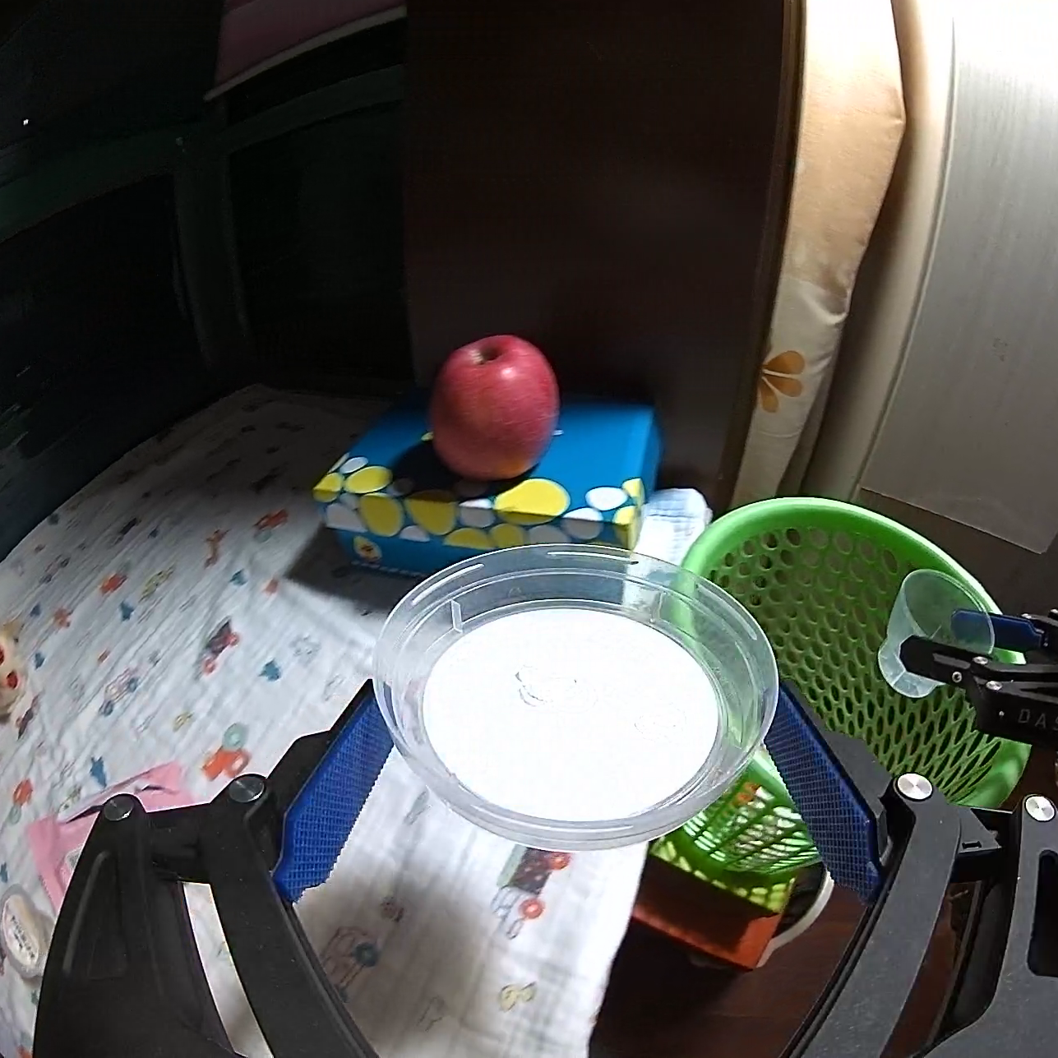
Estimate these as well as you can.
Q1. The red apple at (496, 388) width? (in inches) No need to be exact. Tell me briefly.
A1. A gripper closing on the red apple at (496, 388) needs an opening of about 3 in.

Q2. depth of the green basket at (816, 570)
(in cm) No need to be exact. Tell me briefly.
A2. In camera coordinates, the green basket at (816, 570) has a depth of 39 cm.

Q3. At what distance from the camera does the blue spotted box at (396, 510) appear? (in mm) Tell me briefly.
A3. The blue spotted box at (396, 510) lies at roughly 314 mm from the camera.

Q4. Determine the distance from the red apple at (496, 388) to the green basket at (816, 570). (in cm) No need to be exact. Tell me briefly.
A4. Between the red apple at (496, 388) and the green basket at (816, 570), the distance is 29 cm.

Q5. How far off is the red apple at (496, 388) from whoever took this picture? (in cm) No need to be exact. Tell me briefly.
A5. The estimated depth of the red apple at (496, 388) from the camera is 27 cm.

